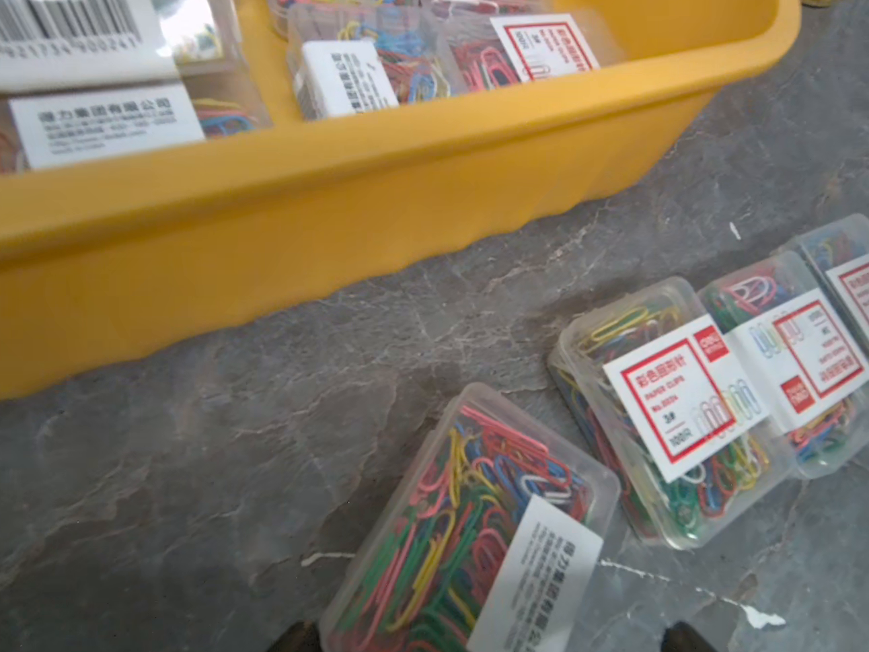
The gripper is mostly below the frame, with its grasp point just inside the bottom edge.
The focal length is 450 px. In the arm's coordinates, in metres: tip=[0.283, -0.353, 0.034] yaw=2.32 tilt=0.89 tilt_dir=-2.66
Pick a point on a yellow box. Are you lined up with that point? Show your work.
Yellow box: at (23, 280)
Where the gripper would land if lowered vertically: (485, 633)
Gap right in the image ≈ -0.081 m
Gap up in the image ≈ 0.049 m
Image right, in the arm's axes = (cos(yaw), sin(yaw)) = (cos(2.32), sin(2.32)) = (-0.681, 0.732)
Image up, in the arm's axes = (-sin(yaw), cos(yaw)) = (-0.732, -0.681)
Move = gap right · image right + gap up · image up = -0.081 · (-0.681, 0.732) + 0.049 · (-0.732, -0.681) = (0.019, -0.093) m
New position = tip + move = (0.283, -0.353) + (0.019, -0.093) = (0.302, -0.446) m
Distance to move = √(0.019² + (-0.093)²) = 0.095 m
Lined up (within 0.02 m)? 0.095 ≥ 0.02, so no
